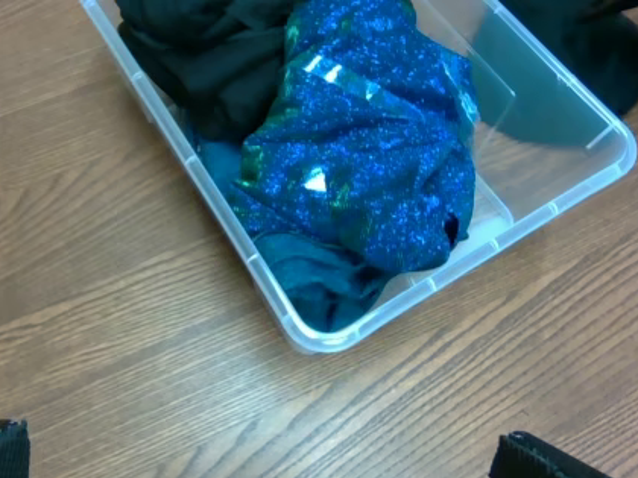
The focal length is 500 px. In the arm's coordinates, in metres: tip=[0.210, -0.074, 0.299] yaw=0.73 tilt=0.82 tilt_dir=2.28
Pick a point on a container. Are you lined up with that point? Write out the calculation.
Container: pixel (538, 176)
Spot straight below the gripper: (250, 458)
Error right in the picture ≈ 0.234 m
Error up in the picture ≈ 0.220 m
Picture right, in the arm's axes = (cos(yaw), sin(yaw)) = (cos(0.73), sin(0.73)) = (0.745, 0.667)
Picture up, in the arm's axes = (-sin(yaw), cos(yaw)) = (-0.667, 0.745)
Move = error right * picture right + error up * picture up = 0.234 * (0.745, 0.667) + 0.220 * (-0.667, 0.745) = (0.028, 0.320) m
Goal = tip + move = (0.210, -0.074) + (0.028, 0.320) = (0.238, 0.246) m
Distance to move = sqrt(0.028^2 + 0.320^2) = 0.321 m
Lined up (within 0.02 m)? 0.321 >= 0.02, so no
